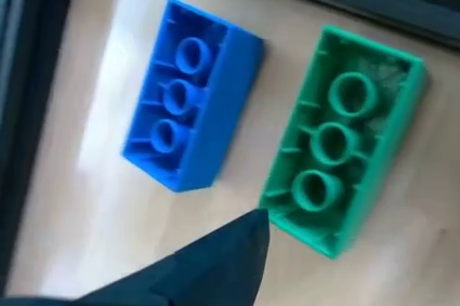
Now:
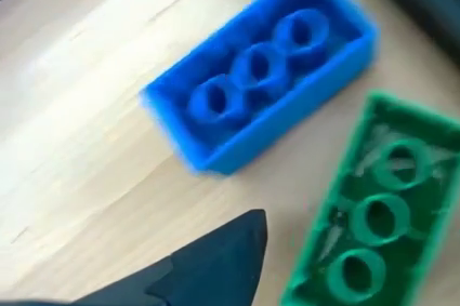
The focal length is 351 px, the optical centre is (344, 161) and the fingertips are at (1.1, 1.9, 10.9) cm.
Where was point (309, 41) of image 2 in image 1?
[198, 61]
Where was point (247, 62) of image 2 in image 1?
[171, 95]
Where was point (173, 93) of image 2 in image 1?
[145, 144]
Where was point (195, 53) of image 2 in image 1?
[138, 107]
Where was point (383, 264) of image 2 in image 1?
[337, 180]
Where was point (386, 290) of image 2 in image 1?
[339, 202]
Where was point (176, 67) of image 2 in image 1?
[132, 125]
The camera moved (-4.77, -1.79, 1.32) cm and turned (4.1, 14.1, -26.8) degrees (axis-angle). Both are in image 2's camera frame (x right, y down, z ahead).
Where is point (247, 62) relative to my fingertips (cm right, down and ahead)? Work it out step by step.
In image 1: (171, 95)
Lens distortion: small
With the camera's turn undone = (171, 95) rotated by (-4.1, -14.1, 26.8) degrees = (108, 10)
Disparity in x = 108 − 247 = -139 px
Pixels from centre = 108 − 344 = -236 px
Depth = (focal length × move right − pixels from centre × move ahead) ÷ disparity = (351 × (-4.77) − (-236) × 1.32) ÷ (-139) = (-1674.27 − (-311.52)) ÷ (-139) = -1362.75 ÷ (-139) = 9.8 cm
Right of the camera = (x − centre x) × depth ÷ focal length = (247 − 344) × 9.8 ÷ 351 = -2.7 cm
Down from the camera = (y − centre y) × depth ÷ focal length = (62 − 161) × 9.8 ÷ 351 = -2.8 cm
From the fingertips = (right, down, depth) − fingertips = (-2.7, -2.8, 9.8) − (1.1, 1.9, 10.9) = (-3.8, -4.7, -1.1) cm
Is that point where the fingertips would close? no
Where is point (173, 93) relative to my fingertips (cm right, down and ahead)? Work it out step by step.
In image 1: (145, 144)
Lens distortion: small
With the camera's turn undone = (145, 144) rotated by (-4.1, -14.1, 26.8) degrees = (47, 42)
Disparity in x = 47 − 173 = -126 px
Pixels from centre = 47 − 344 = -297 px
Depth = (focal length × move right − pixels from centre × move ahead) ÷ disparity = (351 × (-4.77) − (-297) × 1.32) ÷ (-126) = (-1674.27 − (-392.04)) ÷ (-126) = -1282.23 ÷ (-126) = 10.2 cm
Right of the camera = (x − centre x) × depth ÷ focal length = (173 − 344) × 10.2 ÷ 351 = -5.0 cm
Down from the camera = (y − centre y) × depth ÷ focal length = (93 − 161) × 10.2 ÷ 351 = -2.0 cm
From the fingertips = (right, down, depth) − fingertips = (-5.0, -2.0, 10.2) − (1.1, 1.9, 10.9) = (-6.1, -3.9, -0.7) cm
Is that point where the fingertips would close? no
